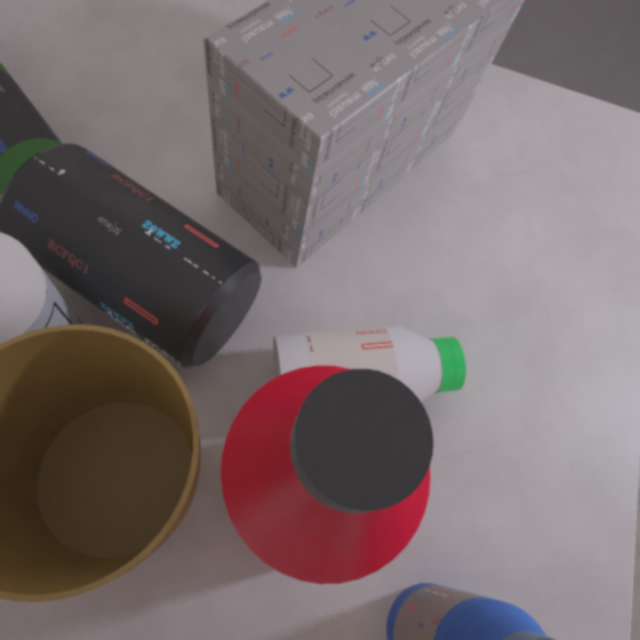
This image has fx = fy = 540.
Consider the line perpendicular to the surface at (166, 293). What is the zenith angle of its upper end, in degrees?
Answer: 28 degrees
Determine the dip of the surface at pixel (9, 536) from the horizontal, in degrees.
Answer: 84 degrees
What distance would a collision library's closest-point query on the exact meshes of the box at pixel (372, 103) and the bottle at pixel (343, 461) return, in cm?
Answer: 10.0 centimeters
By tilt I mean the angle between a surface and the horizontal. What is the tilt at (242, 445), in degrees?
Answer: 62 degrees
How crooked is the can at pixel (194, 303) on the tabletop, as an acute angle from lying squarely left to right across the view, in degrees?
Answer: 33 degrees
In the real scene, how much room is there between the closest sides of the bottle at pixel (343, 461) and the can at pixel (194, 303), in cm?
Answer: 4.8 centimeters
